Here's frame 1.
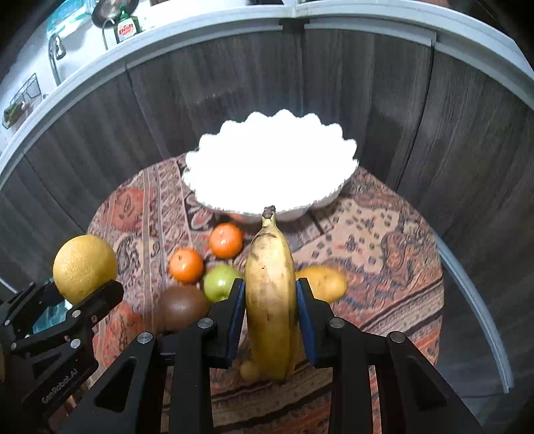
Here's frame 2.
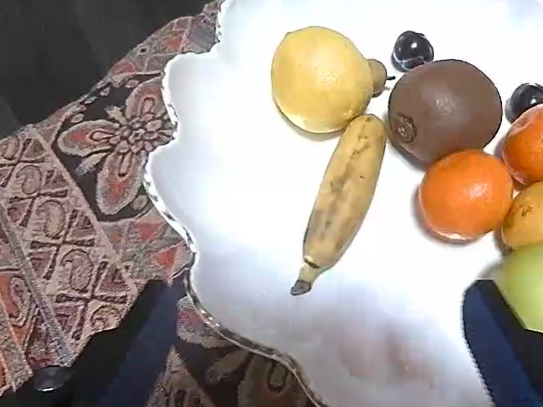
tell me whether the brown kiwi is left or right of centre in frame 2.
Right

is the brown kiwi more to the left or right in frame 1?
Left

